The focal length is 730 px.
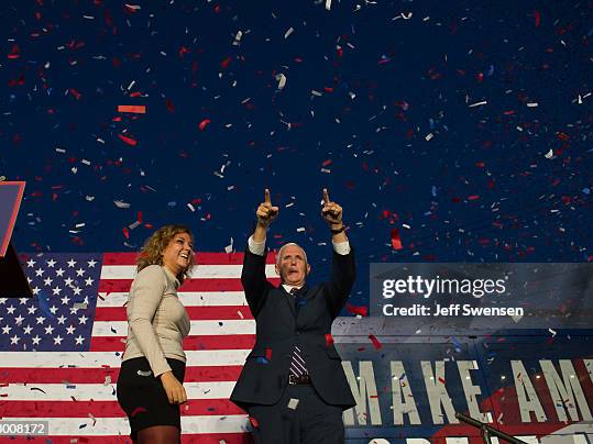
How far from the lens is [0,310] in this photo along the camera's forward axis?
5.24 meters

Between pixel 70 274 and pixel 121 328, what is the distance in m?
0.63

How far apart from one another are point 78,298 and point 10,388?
771mm

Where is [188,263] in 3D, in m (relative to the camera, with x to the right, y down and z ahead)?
(-0.48, 0.18, 3.25)

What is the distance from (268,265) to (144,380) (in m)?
2.53

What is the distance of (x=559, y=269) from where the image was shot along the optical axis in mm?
8090

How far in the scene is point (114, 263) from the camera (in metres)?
5.37

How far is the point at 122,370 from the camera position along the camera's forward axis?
2852 mm

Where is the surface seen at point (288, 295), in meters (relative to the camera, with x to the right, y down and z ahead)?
(-0.04, 0.37, 3.65)

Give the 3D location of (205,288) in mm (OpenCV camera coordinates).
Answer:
(-654, 477, 5211)

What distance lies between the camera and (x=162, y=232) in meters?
3.29

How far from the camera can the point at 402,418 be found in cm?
472

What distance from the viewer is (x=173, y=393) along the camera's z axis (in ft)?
8.85

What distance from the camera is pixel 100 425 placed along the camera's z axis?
15.2ft

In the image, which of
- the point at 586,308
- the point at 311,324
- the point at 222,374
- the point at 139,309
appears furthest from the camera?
the point at 586,308

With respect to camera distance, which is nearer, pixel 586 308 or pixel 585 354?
pixel 585 354

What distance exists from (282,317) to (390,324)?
6.98 ft

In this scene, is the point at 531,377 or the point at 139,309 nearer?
the point at 139,309

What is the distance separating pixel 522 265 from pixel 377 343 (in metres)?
3.51

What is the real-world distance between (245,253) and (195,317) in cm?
168

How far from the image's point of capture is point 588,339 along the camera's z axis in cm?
544

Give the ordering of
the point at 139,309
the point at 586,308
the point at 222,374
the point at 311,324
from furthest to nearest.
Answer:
the point at 586,308 → the point at 222,374 → the point at 311,324 → the point at 139,309

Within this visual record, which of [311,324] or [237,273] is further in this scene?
[237,273]
